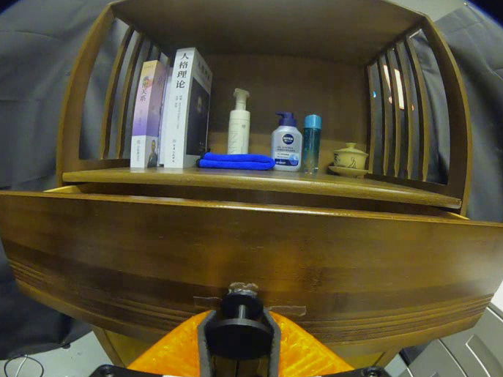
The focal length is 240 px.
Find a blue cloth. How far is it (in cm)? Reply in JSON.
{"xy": [251, 162], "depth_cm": 42.6}
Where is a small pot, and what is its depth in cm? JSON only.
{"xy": [348, 157], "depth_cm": 46.8}
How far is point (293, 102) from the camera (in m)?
0.539
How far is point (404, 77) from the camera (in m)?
0.310
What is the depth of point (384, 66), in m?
0.381
